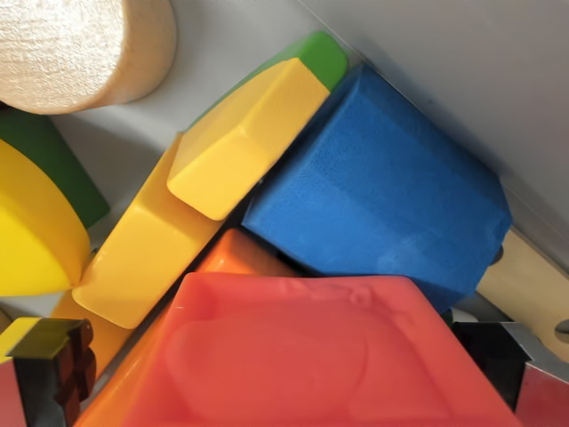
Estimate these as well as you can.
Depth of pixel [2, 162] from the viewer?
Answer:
about 10.5 centimetres
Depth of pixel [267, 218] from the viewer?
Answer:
about 10.6 centimetres
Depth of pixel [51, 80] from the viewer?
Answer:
about 10.3 centimetres
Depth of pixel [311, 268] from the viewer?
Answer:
about 11.2 centimetres
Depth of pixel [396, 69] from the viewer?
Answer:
about 11.0 centimetres
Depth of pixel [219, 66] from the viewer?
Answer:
about 14.3 centimetres
